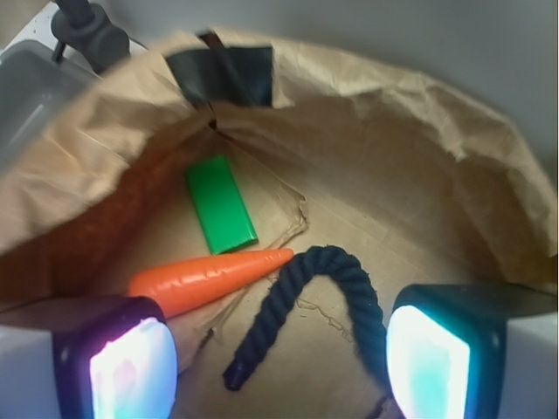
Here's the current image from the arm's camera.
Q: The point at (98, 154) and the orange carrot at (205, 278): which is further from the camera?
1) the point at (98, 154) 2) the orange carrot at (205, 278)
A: 2) the orange carrot at (205, 278)
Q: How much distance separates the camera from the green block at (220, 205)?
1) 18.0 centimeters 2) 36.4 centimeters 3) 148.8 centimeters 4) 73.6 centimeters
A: 1) 18.0 centimeters
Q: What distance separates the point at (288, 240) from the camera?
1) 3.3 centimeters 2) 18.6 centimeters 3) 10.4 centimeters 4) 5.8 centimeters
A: 2) 18.6 centimeters
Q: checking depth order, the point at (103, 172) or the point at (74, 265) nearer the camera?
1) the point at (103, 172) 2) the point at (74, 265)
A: 1) the point at (103, 172)
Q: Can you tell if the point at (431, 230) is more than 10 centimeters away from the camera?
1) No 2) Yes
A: 2) Yes
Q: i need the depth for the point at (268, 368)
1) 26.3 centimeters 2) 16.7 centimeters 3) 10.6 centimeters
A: 2) 16.7 centimeters
